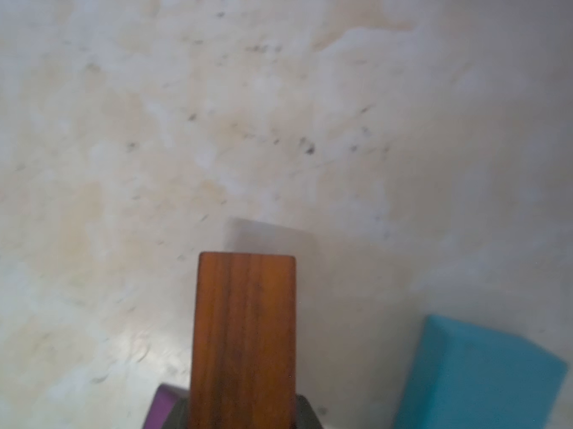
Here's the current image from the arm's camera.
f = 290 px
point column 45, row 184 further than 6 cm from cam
yes
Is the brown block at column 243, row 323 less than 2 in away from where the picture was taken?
no
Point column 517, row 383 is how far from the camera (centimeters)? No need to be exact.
approximately 8 cm
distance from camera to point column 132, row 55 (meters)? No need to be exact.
approximately 0.09 m
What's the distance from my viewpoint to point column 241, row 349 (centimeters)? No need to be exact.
approximately 7 cm
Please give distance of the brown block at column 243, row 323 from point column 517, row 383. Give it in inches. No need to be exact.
approximately 3 in
